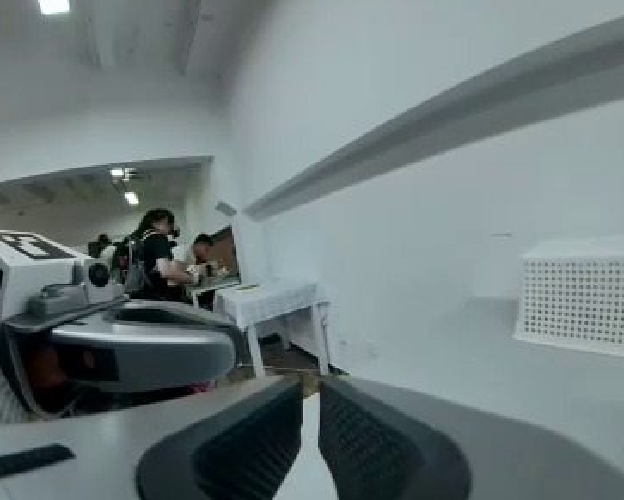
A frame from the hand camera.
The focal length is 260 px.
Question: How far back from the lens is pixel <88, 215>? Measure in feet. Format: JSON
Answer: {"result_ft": 12.3}

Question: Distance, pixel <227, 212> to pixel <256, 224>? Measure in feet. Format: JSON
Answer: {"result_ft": 1.5}

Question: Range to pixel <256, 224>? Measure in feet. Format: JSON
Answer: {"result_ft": 9.3}

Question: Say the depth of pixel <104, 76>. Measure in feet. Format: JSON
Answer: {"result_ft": 6.4}

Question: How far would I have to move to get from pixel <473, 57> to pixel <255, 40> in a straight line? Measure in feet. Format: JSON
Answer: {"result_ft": 6.1}

